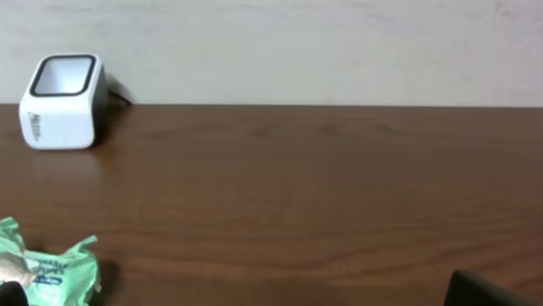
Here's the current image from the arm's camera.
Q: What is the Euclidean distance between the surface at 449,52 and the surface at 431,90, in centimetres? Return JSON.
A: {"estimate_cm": 5.6}
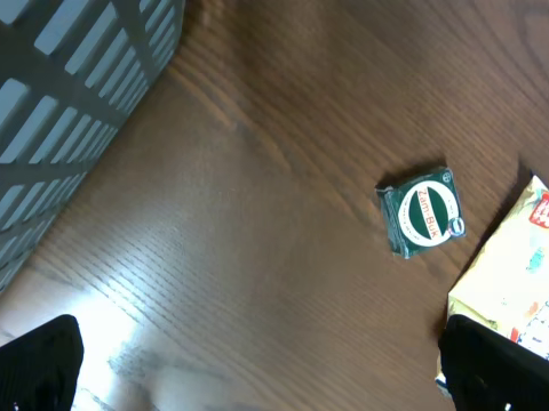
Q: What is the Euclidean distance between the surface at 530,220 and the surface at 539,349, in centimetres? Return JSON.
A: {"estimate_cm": 11.5}
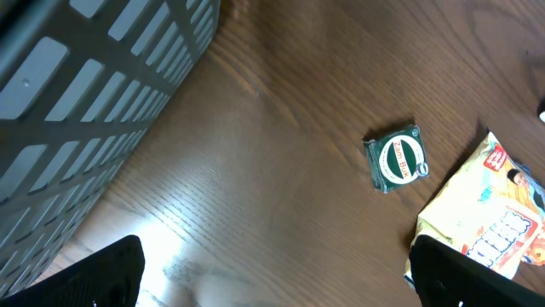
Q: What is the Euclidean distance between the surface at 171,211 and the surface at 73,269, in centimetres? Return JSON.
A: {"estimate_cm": 24.8}
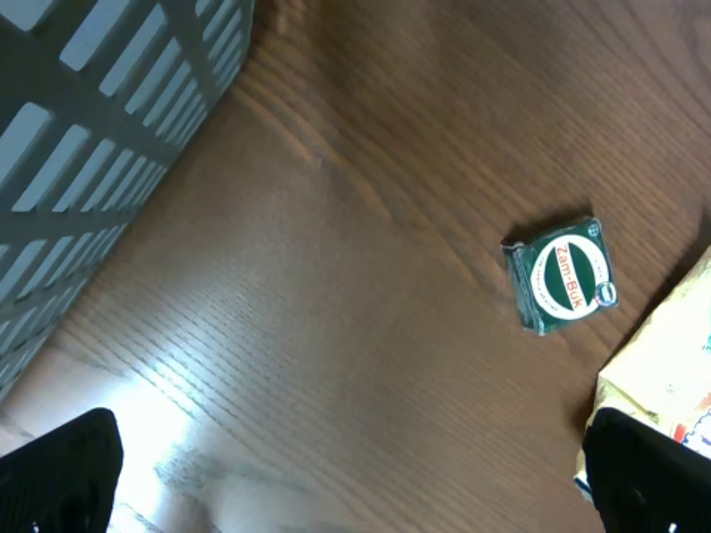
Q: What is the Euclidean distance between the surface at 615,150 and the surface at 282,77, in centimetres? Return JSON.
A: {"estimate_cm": 23.9}
